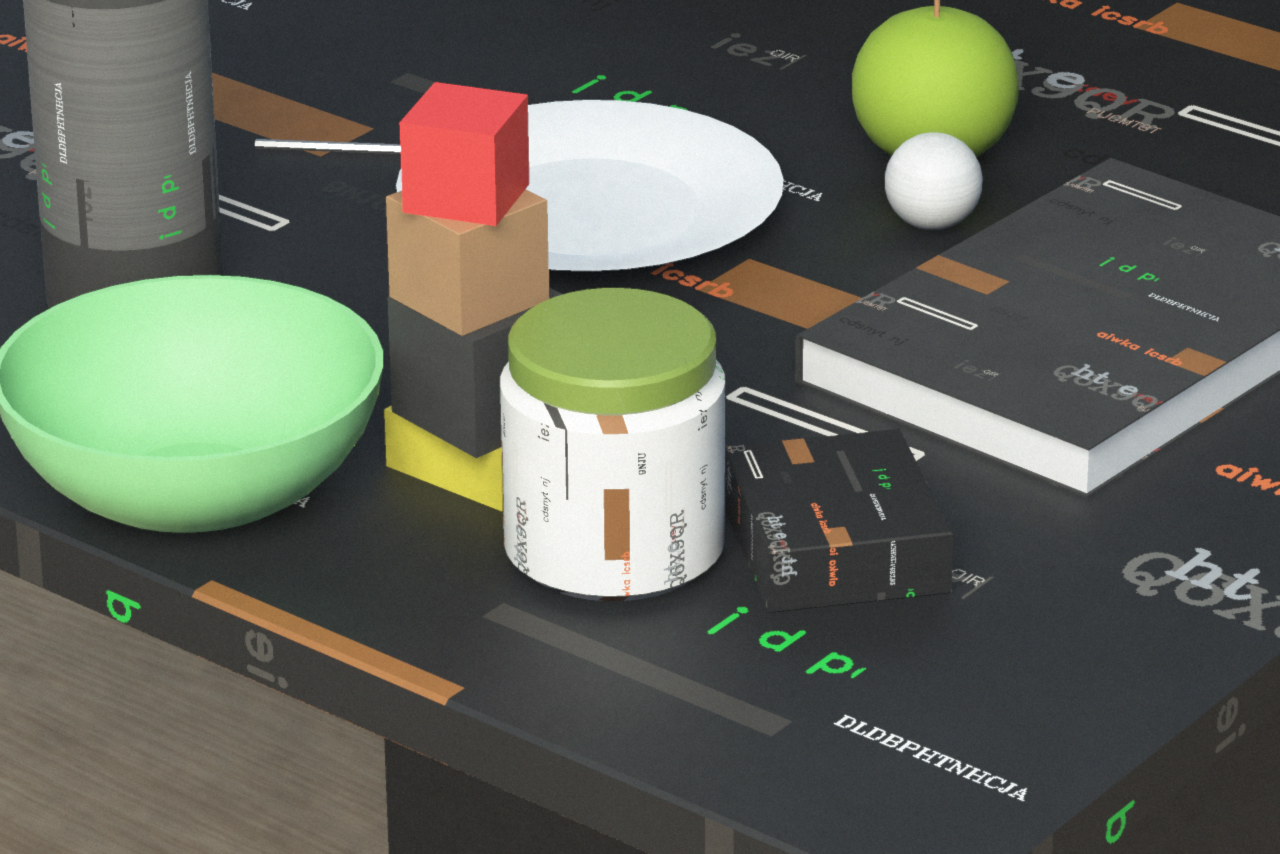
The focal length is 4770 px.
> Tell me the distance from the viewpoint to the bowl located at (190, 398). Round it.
1.9 metres
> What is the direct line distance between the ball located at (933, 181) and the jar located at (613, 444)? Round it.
0.3 metres
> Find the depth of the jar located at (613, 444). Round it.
1.8 metres
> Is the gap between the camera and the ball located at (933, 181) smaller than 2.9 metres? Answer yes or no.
yes
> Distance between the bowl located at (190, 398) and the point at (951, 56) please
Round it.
0.4 metres
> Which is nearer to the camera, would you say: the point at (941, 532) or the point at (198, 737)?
the point at (941, 532)
